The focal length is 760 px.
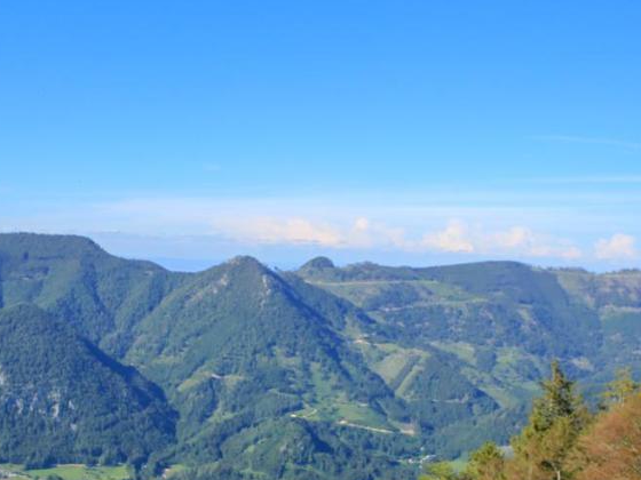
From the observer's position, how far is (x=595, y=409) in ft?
218

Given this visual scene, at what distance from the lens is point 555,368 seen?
209ft

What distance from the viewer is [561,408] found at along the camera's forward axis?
201ft

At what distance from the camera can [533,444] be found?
51442mm
